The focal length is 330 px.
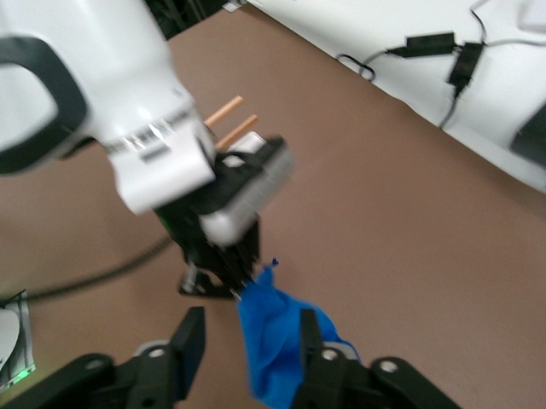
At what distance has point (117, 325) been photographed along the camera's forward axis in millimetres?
630

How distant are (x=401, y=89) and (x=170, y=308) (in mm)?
671

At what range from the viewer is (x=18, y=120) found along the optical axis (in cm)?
21.7

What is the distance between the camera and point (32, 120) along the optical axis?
0.219 m

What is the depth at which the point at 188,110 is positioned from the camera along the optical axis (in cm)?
26.9

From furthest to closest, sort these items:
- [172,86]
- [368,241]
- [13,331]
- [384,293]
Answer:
[13,331]
[368,241]
[384,293]
[172,86]

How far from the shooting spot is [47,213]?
0.840 meters

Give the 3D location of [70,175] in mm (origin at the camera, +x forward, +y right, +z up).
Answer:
(892, -558, 84)

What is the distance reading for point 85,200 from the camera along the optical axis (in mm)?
826

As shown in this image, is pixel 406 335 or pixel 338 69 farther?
pixel 338 69

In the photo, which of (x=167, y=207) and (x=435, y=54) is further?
(x=435, y=54)

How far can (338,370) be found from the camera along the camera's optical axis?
0.107 metres

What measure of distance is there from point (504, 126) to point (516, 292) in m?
0.322

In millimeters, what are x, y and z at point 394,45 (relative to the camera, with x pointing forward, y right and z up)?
(808, 295, 396)

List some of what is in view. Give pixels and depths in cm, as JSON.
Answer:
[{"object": "towel", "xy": [274, 340], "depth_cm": 27.0}]

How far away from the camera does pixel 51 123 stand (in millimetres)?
222

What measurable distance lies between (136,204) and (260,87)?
27.20 inches

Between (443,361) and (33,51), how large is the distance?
22.47 inches
